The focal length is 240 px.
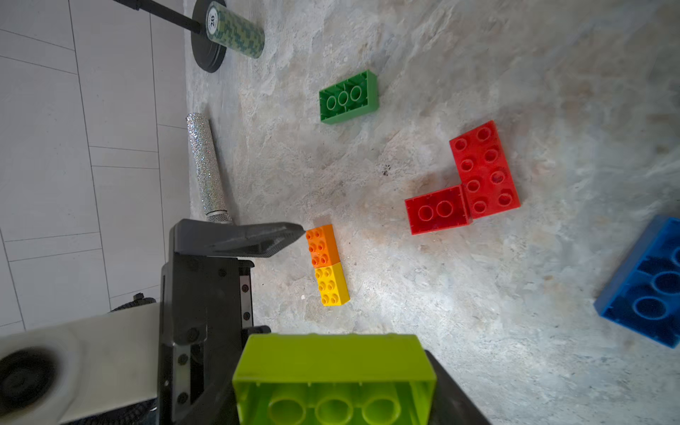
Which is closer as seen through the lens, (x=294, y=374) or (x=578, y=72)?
(x=294, y=374)

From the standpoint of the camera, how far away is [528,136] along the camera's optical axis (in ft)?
0.600

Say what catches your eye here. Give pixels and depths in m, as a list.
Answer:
- lime-green lego brick (331, 372): 0.070 m

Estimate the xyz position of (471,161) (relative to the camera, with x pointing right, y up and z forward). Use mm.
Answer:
(113, 47, 191)

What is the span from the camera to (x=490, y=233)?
206 mm

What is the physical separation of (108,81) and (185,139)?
0.540 ft

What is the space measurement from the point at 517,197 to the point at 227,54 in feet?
1.605

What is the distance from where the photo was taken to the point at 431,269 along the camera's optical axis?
24.1 centimetres

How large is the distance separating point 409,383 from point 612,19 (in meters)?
0.242

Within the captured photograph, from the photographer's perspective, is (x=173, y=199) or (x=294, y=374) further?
(x=173, y=199)

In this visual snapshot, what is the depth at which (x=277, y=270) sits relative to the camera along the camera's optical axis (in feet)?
1.337

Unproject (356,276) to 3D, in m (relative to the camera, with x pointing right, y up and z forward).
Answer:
(0.033, -0.062, 0.302)

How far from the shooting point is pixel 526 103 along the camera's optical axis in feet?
0.599

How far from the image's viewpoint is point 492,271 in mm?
207

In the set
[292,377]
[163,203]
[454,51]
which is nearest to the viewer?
[292,377]

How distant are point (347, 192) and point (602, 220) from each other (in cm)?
21.8

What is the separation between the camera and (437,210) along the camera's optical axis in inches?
8.30

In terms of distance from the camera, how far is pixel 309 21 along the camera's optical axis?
304 millimetres
